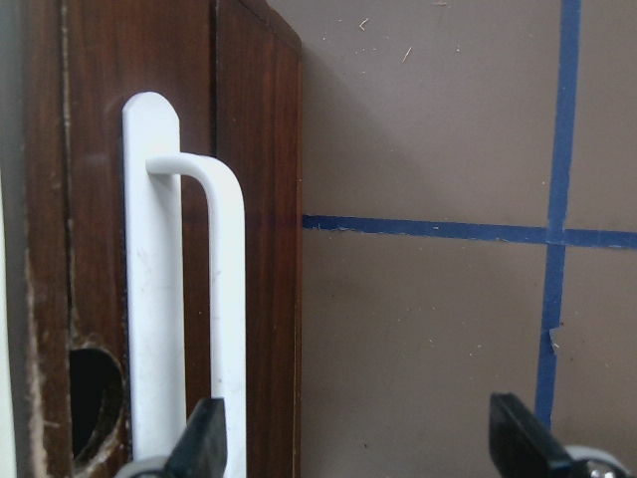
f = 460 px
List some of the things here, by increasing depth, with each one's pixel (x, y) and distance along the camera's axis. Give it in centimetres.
white door handle: [154, 162], 16.1 cm
brown wooden door: [230, 70], 22.0 cm
blue tape: [565, 51], 26.3 cm
blue tape: [573, 237], 26.8 cm
blue tape: [555, 254], 27.2 cm
blue tape: [520, 234], 27.8 cm

